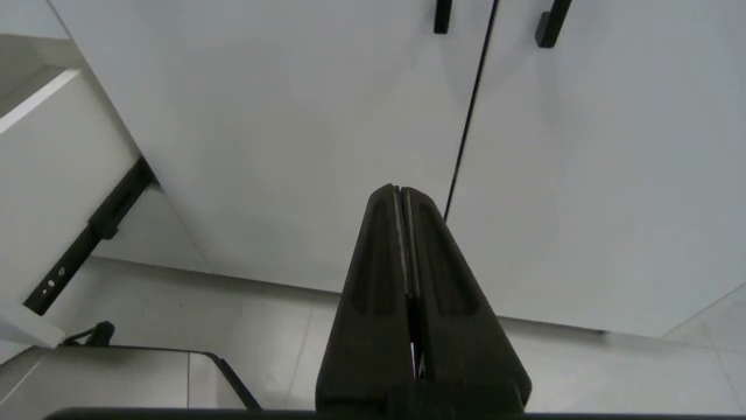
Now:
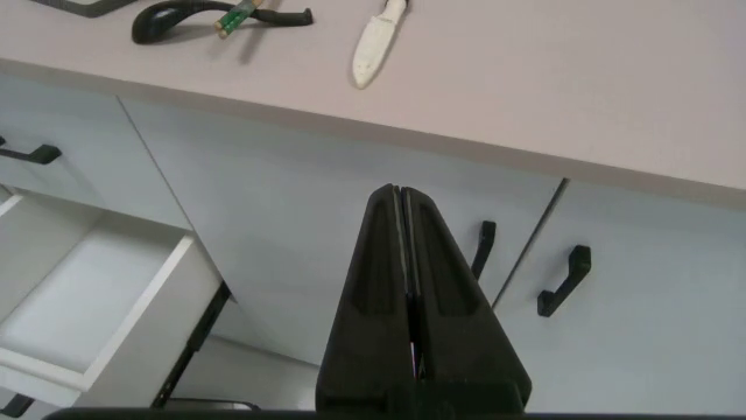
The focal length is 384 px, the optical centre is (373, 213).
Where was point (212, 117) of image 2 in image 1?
out of view
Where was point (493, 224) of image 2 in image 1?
out of view
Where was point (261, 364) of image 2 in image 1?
[217, 301]
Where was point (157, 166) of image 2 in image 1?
out of view
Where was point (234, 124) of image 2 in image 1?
out of view
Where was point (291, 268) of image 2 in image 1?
[218, 104]
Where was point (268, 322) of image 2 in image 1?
[213, 229]
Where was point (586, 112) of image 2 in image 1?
out of view
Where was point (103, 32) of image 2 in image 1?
out of view
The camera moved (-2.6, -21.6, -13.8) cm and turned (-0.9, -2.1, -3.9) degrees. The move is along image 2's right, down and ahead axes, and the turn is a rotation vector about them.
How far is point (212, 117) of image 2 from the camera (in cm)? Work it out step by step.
Same point in image 1: out of view, so can't triangulate
Estimated depth ≈ 34.4 cm
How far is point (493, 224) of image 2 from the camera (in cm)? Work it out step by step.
Same point in image 1: out of view, so can't triangulate
Estimated depth ≈ 37.1 cm
